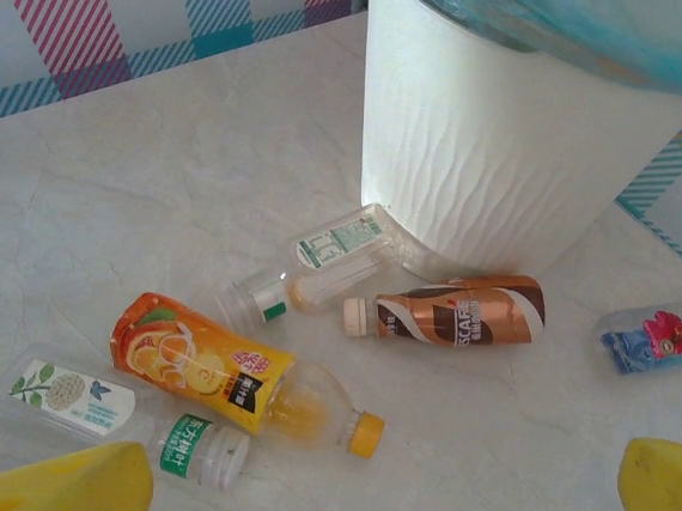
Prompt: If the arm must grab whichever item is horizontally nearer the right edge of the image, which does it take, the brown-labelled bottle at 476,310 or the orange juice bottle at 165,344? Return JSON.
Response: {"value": "the brown-labelled bottle"}

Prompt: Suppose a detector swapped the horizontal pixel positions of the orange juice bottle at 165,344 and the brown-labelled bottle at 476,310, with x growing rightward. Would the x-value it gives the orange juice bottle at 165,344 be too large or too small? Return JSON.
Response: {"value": "too large"}

